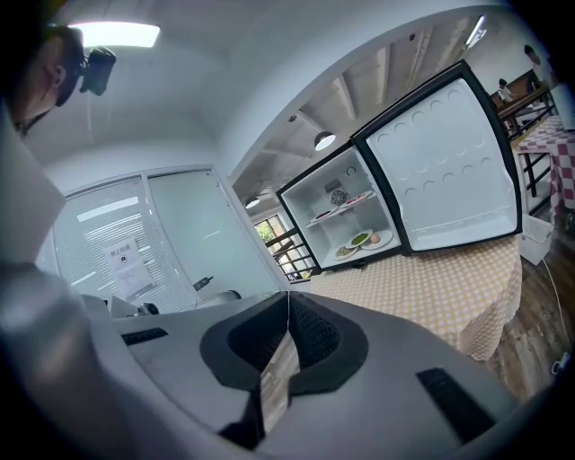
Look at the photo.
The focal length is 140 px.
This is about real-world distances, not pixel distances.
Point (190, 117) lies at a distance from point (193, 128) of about 0.35 m.
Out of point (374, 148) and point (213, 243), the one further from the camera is point (213, 243).
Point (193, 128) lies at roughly 1.73 m from the camera.
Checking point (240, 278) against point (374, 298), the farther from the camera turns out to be point (240, 278).
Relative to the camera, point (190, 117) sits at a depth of 1.71 m.
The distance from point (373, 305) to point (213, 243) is 1.61 m.
